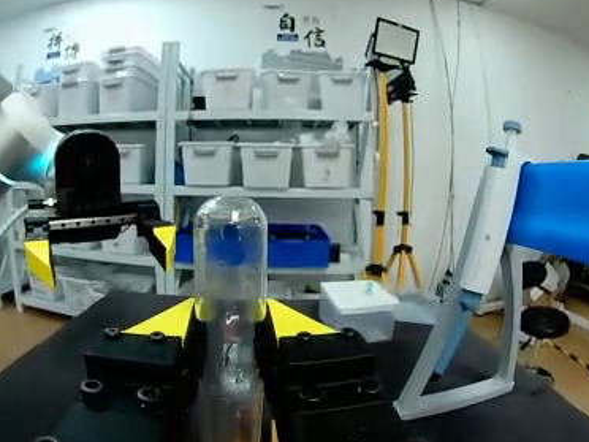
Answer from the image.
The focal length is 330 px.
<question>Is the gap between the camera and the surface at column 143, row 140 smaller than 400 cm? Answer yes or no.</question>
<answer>yes</answer>
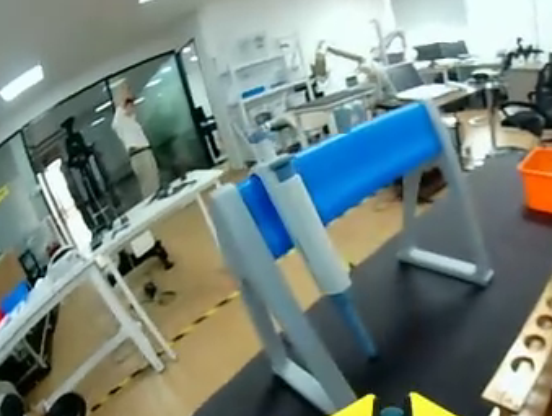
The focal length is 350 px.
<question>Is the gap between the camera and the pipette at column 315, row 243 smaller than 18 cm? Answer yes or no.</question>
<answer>no</answer>
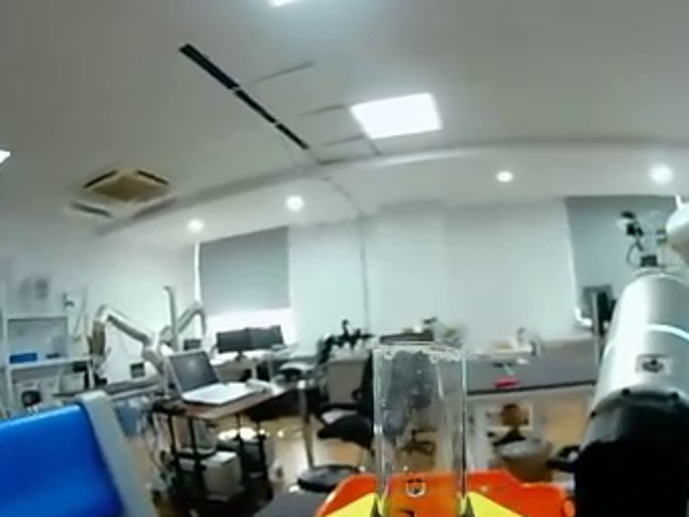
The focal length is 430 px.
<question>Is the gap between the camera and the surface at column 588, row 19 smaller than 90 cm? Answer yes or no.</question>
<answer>no</answer>
